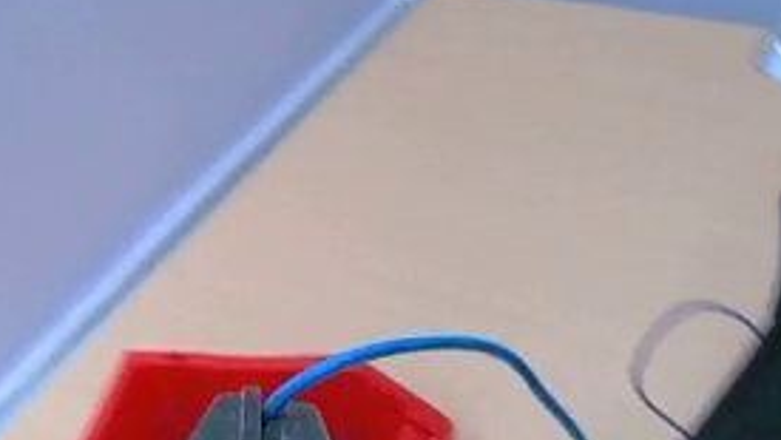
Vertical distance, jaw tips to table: 37.5 cm.
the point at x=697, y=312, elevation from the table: 0.0 cm.
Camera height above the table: 48.4 cm.
